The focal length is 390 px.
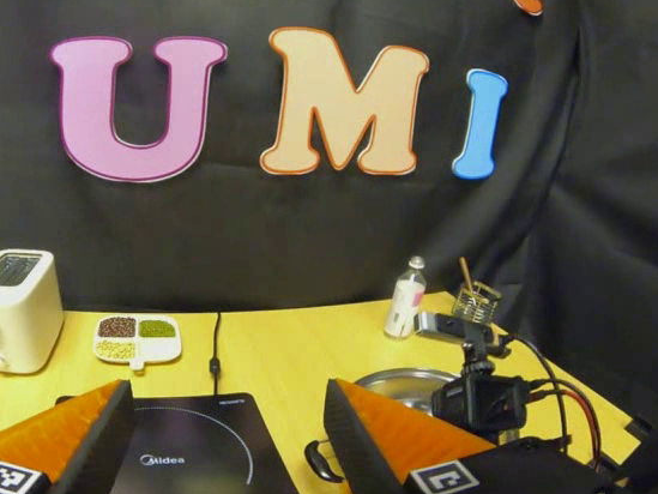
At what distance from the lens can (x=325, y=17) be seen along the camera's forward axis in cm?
58.5

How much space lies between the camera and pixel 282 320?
75.5 cm

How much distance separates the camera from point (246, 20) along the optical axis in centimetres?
53.9

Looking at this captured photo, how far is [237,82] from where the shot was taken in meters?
0.582

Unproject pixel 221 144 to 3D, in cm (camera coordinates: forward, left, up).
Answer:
(61.8, 18.1, 20.1)

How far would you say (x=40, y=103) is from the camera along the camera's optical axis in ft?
1.523

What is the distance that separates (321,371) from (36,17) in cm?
85.4

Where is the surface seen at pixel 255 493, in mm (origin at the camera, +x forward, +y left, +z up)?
(312, 52, -287)

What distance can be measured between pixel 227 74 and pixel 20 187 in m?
0.438

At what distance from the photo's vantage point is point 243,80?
585 mm

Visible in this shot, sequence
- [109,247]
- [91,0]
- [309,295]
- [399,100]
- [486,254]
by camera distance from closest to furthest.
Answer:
1. [91,0]
2. [109,247]
3. [399,100]
4. [309,295]
5. [486,254]

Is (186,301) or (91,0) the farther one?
(186,301)

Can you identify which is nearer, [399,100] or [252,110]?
[252,110]

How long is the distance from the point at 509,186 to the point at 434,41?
43.6cm

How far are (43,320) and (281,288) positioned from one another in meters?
0.466

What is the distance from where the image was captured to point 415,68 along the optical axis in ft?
2.253

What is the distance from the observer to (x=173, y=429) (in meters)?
0.370

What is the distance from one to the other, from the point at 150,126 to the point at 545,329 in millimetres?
1235

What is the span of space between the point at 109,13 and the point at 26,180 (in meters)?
0.370

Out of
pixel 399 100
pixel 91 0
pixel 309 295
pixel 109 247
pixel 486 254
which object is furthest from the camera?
pixel 486 254

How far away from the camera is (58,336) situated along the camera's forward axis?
53.5 centimetres

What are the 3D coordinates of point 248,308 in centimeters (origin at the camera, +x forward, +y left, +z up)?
(78.1, 16.3, -14.8)

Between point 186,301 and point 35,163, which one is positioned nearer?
point 35,163
